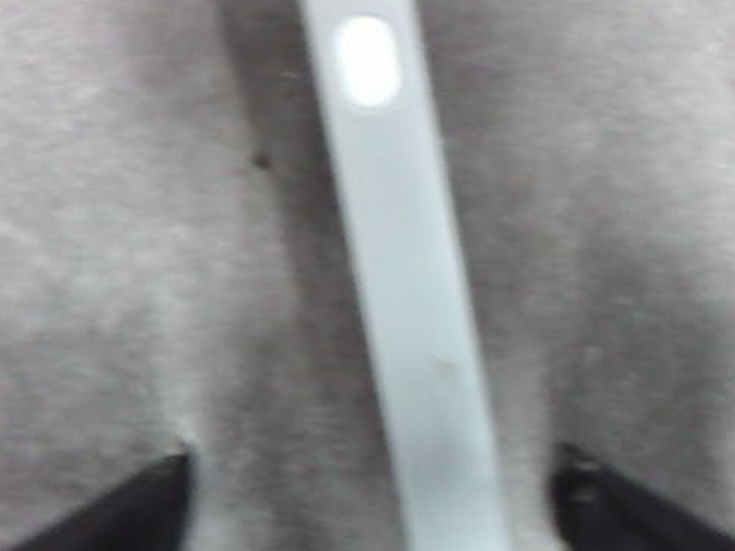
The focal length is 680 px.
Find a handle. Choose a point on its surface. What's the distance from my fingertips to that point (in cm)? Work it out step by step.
Where the fingertips would meet: at (374, 470), depth ≈ 13.3 cm
Handle: at (402, 302), depth ≈ 11.1 cm
Ahead = object depth - fingertip depth = 11.1 - 13.3 = -2.2 cm
Right of the fingertips ≈ 0.4 cm
Down from the fingertips ≈ -3.2 cm
Straight-line distance = √(ahead² + right² + down²) = √((-2.2)² + 0.4² + (-3.2)²) = 3.9 cm
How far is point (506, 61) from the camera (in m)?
0.137
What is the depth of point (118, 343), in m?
0.133
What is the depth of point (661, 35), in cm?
13.8
